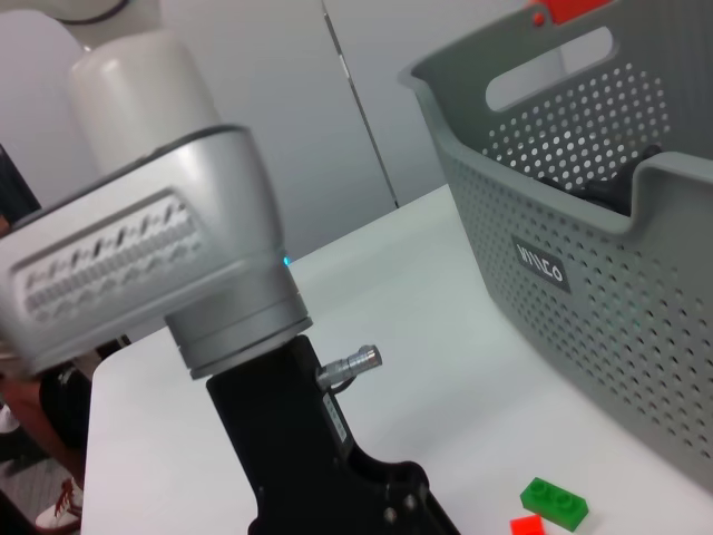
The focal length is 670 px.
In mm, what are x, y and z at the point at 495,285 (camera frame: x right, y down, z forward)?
(97, 11, 497)

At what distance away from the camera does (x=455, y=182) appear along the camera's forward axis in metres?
0.466

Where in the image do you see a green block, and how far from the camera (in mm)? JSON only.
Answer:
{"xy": [556, 502], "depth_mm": 351}

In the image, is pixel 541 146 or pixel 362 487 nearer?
pixel 362 487

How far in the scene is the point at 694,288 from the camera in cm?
25.5

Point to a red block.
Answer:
(530, 524)

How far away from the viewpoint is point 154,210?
0.792 feet

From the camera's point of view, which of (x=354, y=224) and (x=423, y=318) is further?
(x=354, y=224)

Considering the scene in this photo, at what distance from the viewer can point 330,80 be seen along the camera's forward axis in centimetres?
78.2

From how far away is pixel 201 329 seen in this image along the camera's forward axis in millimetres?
266

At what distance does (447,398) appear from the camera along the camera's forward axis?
1.535 ft

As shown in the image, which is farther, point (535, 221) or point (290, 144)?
point (290, 144)

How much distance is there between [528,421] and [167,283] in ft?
0.868

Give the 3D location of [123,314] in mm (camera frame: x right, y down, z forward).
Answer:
(-87, 16, 247)

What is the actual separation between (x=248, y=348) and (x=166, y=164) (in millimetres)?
76

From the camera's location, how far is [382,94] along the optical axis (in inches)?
31.54

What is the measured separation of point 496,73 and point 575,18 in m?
0.071

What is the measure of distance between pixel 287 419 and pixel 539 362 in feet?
0.785

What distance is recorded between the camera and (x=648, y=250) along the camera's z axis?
10.56 inches
